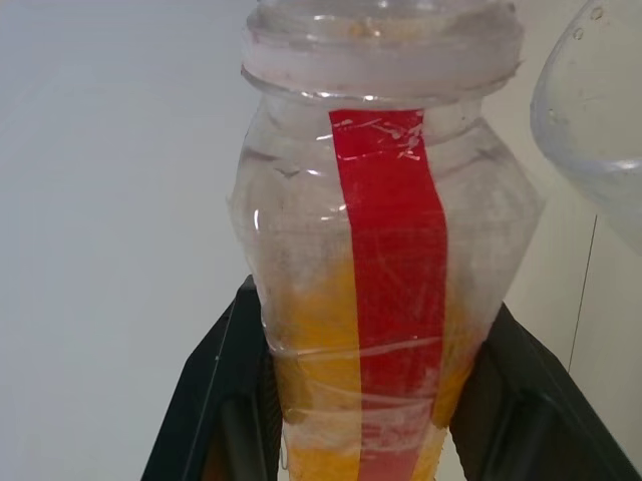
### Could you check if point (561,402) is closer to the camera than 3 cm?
No

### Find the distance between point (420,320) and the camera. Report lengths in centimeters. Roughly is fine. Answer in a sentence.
It's 6 cm away.

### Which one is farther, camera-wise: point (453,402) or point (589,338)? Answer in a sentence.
That's point (589,338).

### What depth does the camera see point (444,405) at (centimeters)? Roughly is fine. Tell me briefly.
Roughly 7 cm.

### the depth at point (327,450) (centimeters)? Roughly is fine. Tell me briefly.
Around 7 cm.

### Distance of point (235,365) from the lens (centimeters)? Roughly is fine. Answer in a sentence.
It's roughly 6 cm from the lens.

